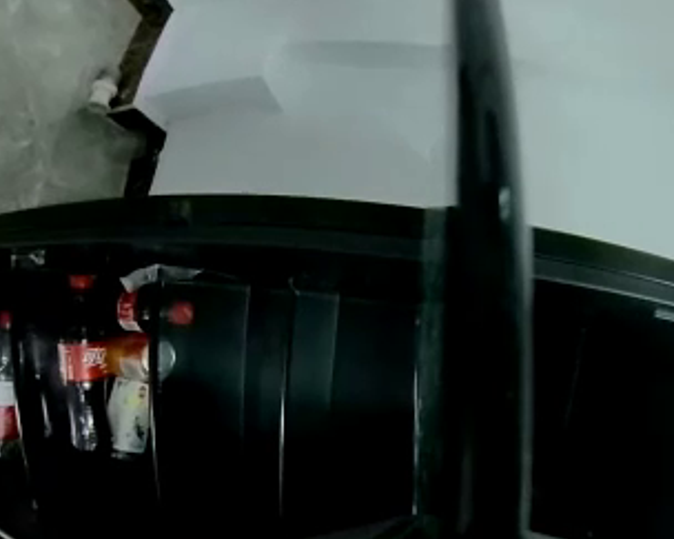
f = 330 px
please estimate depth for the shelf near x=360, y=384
About 48.9 cm.
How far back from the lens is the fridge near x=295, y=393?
About 51.0 cm.
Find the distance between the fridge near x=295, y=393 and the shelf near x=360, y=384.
About 10.5 cm.
